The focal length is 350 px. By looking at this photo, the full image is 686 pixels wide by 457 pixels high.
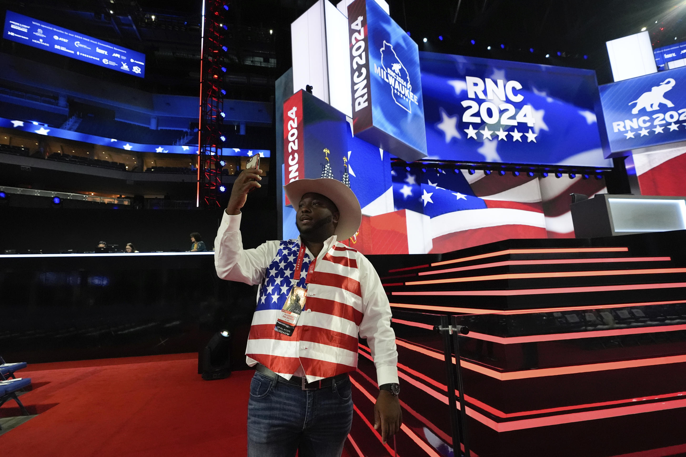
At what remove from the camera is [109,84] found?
1788cm

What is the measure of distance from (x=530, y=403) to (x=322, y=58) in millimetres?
7448

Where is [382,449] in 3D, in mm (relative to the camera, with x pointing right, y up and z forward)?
(235, -1322, 2086)

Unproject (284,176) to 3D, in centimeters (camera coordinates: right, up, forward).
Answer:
(-117, 104, 700)

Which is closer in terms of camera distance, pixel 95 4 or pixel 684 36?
pixel 684 36

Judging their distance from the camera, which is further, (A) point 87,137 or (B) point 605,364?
(A) point 87,137

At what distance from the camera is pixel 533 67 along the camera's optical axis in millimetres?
10836

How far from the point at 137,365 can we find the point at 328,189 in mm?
5751

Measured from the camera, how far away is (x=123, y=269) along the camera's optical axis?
651 cm

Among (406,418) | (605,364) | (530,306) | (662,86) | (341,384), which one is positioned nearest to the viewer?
(341,384)

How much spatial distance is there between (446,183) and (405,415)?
28.4 ft

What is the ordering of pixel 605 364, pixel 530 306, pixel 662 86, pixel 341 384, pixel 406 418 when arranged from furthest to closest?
pixel 662 86
pixel 530 306
pixel 406 418
pixel 605 364
pixel 341 384

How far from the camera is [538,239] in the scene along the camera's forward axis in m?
3.54

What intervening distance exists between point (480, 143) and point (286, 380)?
33.4 ft

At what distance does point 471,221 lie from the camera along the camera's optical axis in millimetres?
9789

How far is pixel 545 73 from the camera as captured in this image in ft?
35.7

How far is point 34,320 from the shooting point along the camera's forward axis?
6.19 metres

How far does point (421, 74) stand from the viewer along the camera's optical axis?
10.1 metres

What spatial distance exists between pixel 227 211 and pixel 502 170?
10.5 m

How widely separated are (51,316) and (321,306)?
7.22 meters

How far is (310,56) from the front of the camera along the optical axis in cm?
759

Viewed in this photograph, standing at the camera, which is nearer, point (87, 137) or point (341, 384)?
point (341, 384)

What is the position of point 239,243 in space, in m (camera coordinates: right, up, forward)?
(-0.39, -0.06, 1.32)
